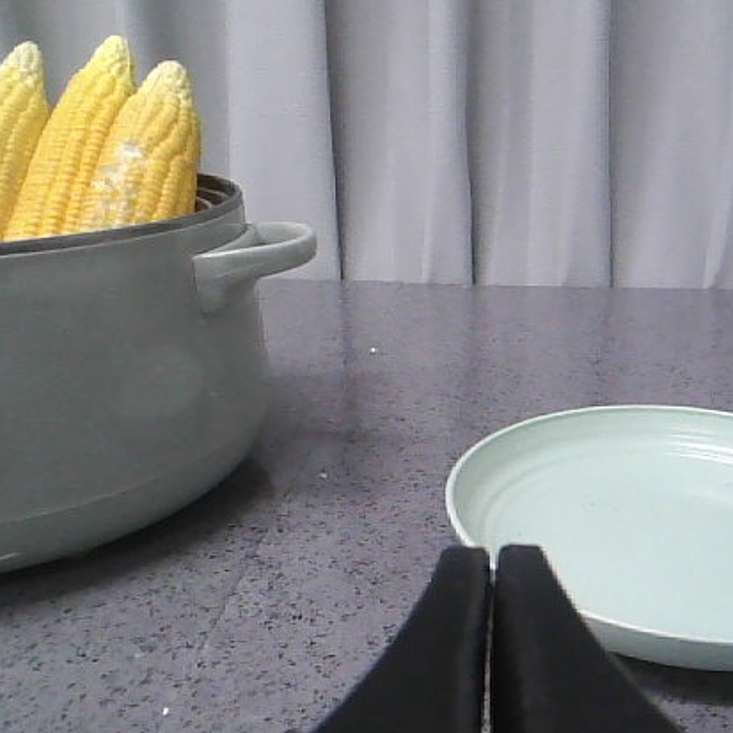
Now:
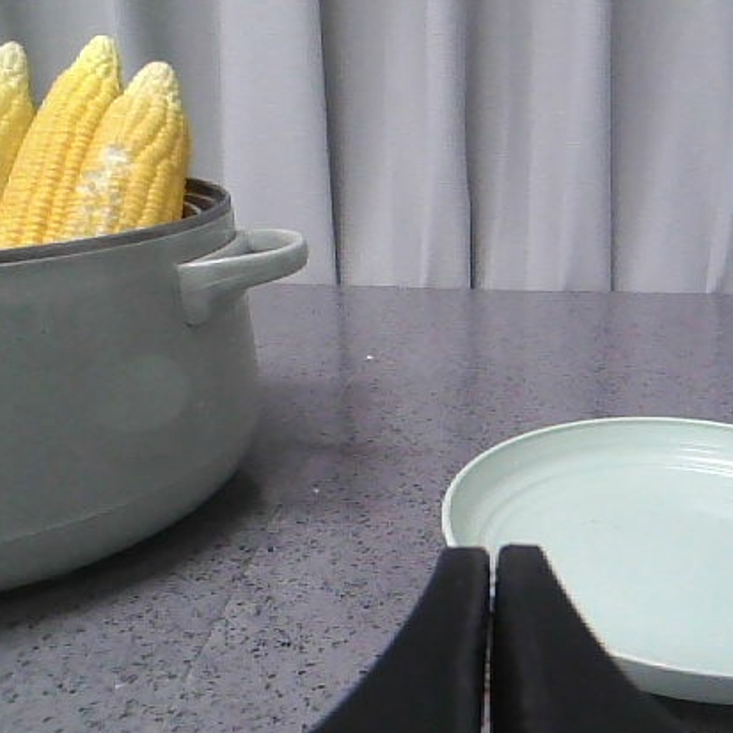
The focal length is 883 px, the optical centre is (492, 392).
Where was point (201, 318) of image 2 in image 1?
[215, 307]
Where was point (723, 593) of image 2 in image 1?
[715, 570]
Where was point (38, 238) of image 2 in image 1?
[55, 231]
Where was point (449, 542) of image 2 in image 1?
[453, 524]
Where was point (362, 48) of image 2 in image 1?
[366, 48]
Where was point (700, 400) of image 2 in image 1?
[696, 390]
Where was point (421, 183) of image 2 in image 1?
[424, 181]
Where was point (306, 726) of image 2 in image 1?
[317, 692]
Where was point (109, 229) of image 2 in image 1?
[125, 222]
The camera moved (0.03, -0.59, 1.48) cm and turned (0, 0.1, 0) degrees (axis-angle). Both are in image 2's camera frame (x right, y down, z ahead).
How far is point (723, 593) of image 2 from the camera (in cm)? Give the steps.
Match in image 1: (715, 570)
Lens distortion: small
Without the rotation = (715, 570) rotated by (0, -0.1, 0) degrees = (713, 570)
Disparity in y = 570 - 593 = -23 px
Pixels from centre = 570 - 392 = 178 px
Depth = (focal length * move down - pixels from centre * move ahead) / disparity = (883 * (-0.59) - 178 * 1.48) / (-23) = (-520.97 - 263.44) / (-23) = -784.41 / (-23) = 34.1 cm
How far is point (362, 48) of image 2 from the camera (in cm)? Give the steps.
Match in image 1: (366, 48)
Lens distortion: small
Without the rotation = (366, 48) rotated by (0, -0.1, 0) degrees = (364, 48)
Disparity in x = 364 - 362 = 2 px, too small to triangulate
Depth by eye: about 75.2 cm
